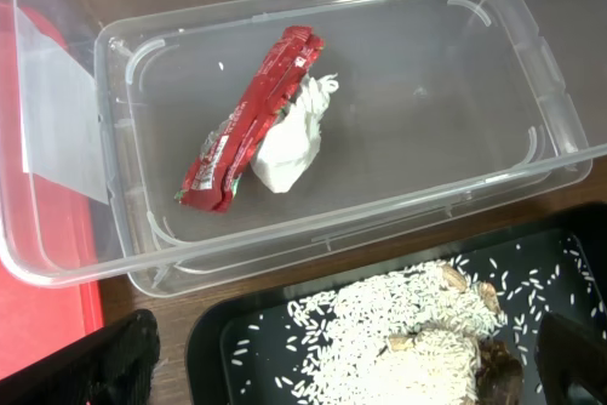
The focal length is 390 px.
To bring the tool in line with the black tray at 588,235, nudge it right.
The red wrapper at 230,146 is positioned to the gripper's left.
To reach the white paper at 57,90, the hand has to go left.
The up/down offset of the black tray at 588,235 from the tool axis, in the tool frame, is 2.7 inches down.
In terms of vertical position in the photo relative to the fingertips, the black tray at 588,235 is further up.
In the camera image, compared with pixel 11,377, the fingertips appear higher.
